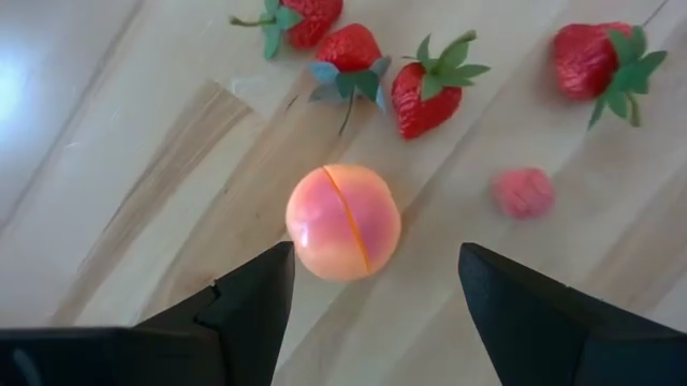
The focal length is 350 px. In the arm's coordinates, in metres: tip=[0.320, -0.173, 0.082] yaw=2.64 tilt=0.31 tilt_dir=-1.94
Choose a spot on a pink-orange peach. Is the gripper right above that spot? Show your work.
Pink-orange peach: at (344, 223)
Where the gripper would land: (373, 234)
Error right in the picture ≈ -0.014 m
Error up in the picture ≈ 0.005 m
Picture right, in the arm's axes = (cos(yaw), sin(yaw)) = (cos(2.64), sin(2.64)) = (-0.877, 0.481)
Picture up, in the arm's axes = (-sin(yaw), cos(yaw)) = (-0.481, -0.877)
Move = error right × picture right + error up × picture up = -0.014 × (-0.877, 0.481) + 0.005 × (-0.481, -0.877) = (0.010, -0.011) m
New position = tip + move = (0.320, -0.173) + (0.010, -0.011) = (0.330, -0.184) m
Distance to move = √(0.010² + (-0.011)²) = 0.015 m
Lined up (within 0.02 m)? 0.015 < 0.02, so yes
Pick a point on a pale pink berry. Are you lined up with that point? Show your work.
Pale pink berry: at (524, 193)
Where the gripper would land: (373, 234)
Error right in the picture ≈ 0.072 m
Error up in the picture ≈ 0.018 m
Picture right, in the arm's axes = (cos(yaw), sin(yaw)) = (cos(2.64), sin(2.64)) = (-0.877, 0.481)
Picture up, in the arm's axes = (-sin(yaw), cos(yaw)) = (-0.481, -0.877)
Move = error right × picture right + error up × picture up = 0.072 × (-0.877, 0.481) + 0.018 × (-0.481, -0.877) = (-0.072, 0.019) m
New position = tip + move = (0.320, -0.173) + (-0.072, 0.019) = (0.248, -0.154) m
Distance to move = √((-0.072)² + 0.019²) = 0.074 m
Lined up (within 0.02 m)? 0.074 ≥ 0.02, so no
